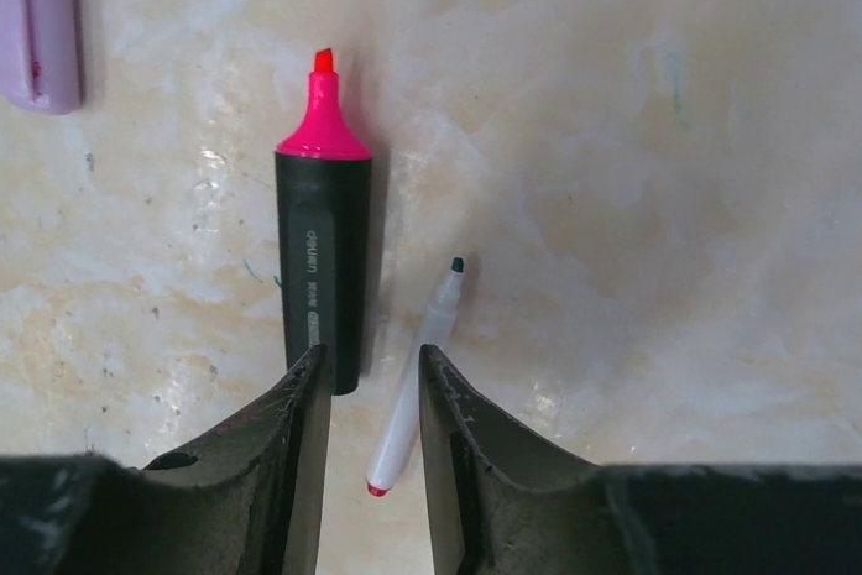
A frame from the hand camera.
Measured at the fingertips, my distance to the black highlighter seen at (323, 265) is 1.2 inches.
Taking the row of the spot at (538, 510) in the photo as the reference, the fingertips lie above it.
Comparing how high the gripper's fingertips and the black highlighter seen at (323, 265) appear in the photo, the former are lower.
